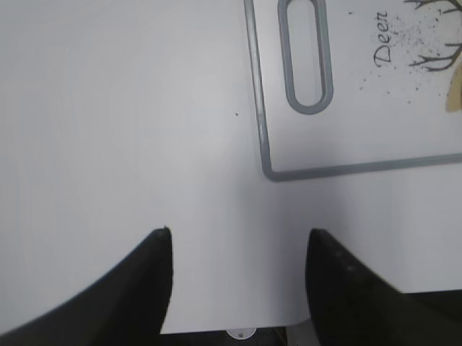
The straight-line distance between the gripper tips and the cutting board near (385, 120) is 236 millimetres.
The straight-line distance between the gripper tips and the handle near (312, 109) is 215 millimetres.
